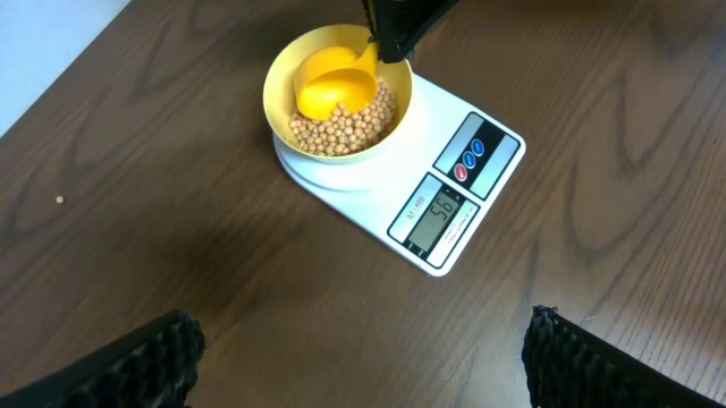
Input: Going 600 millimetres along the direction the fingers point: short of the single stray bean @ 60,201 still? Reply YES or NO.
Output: NO
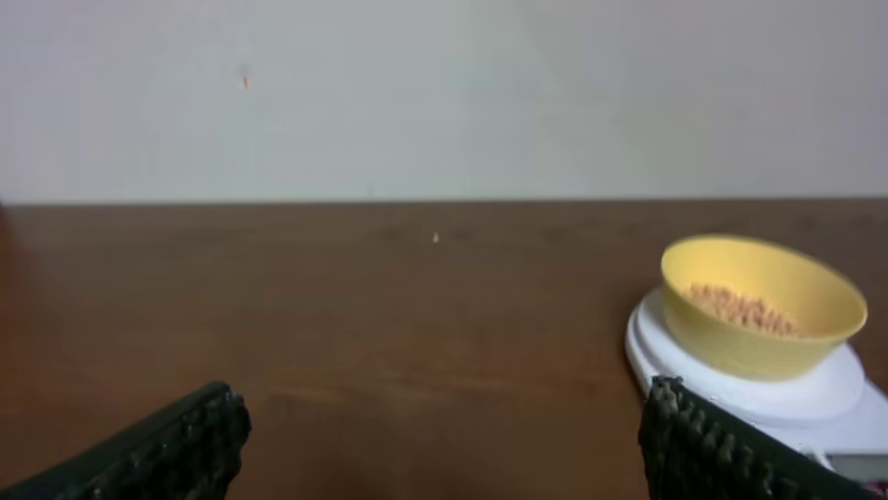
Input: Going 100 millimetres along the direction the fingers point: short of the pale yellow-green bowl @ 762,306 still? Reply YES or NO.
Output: YES
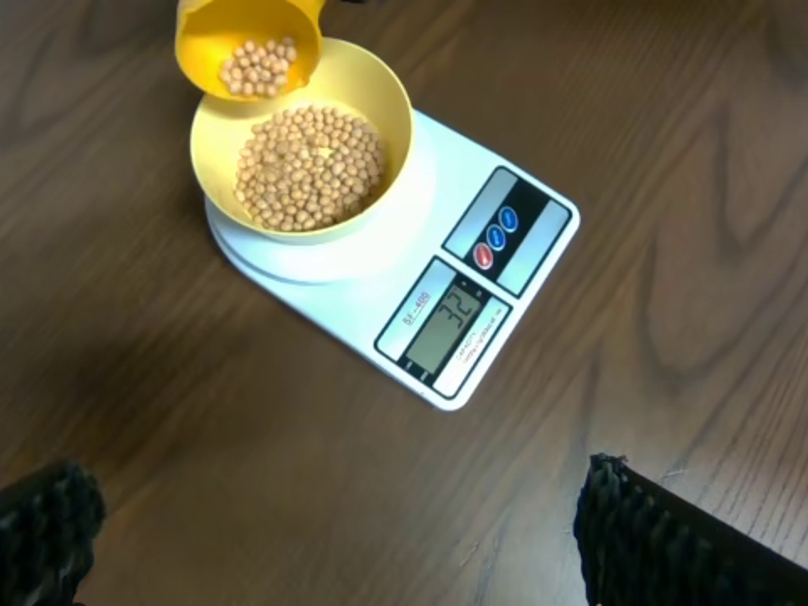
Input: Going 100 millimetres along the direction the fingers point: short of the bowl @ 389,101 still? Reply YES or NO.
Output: YES
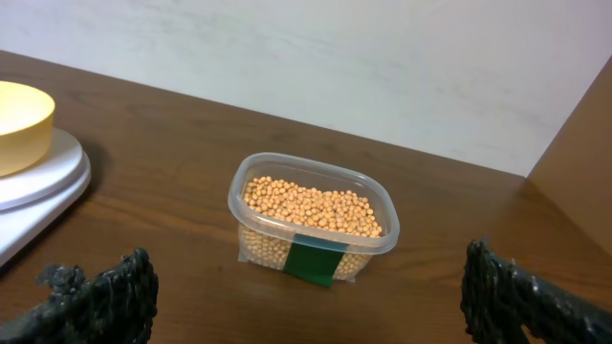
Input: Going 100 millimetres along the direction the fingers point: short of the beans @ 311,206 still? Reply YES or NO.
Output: YES
